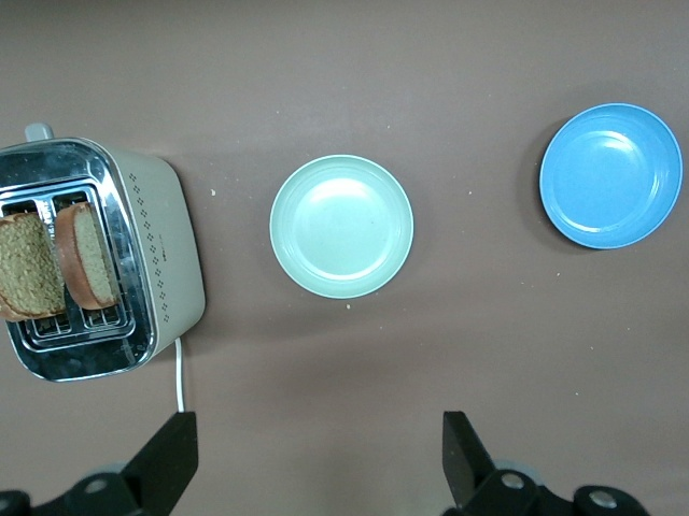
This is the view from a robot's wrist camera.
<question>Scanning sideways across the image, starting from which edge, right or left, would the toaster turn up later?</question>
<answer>Right.</answer>
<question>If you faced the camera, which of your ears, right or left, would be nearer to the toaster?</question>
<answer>Right.</answer>
